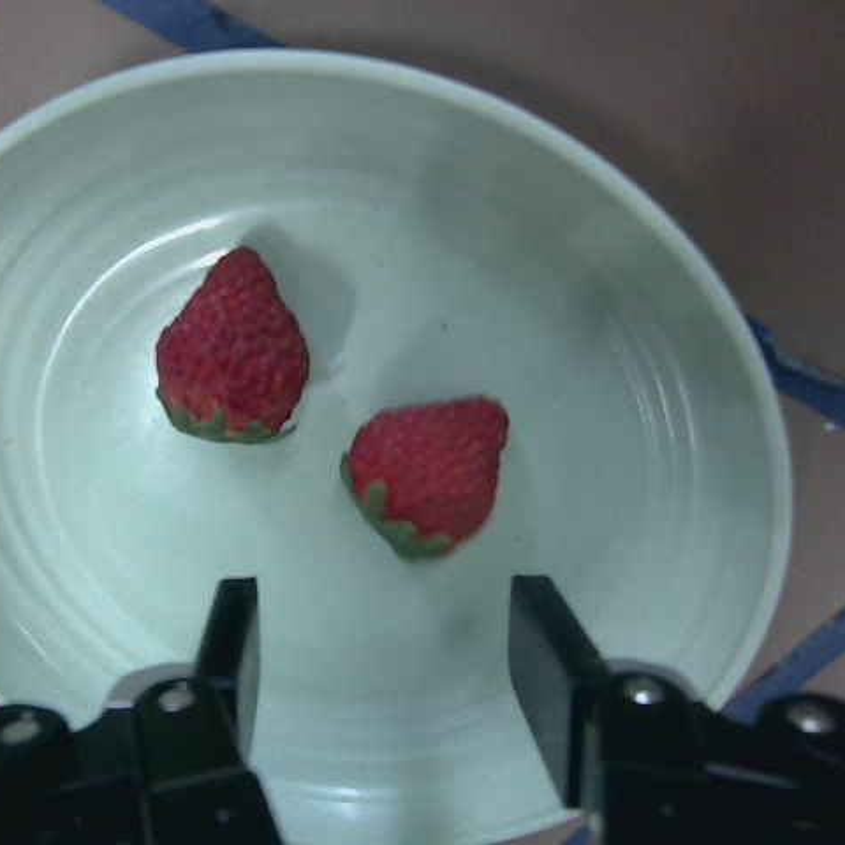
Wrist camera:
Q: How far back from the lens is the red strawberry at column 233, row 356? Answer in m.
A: The red strawberry at column 233, row 356 sits about 0.16 meters away.
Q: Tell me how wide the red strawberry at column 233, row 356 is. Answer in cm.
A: About 3 centimeters.
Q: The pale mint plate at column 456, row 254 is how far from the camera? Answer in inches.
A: It's 6 inches away.
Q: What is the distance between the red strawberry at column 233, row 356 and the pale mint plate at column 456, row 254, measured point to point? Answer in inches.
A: Close to 2 inches.
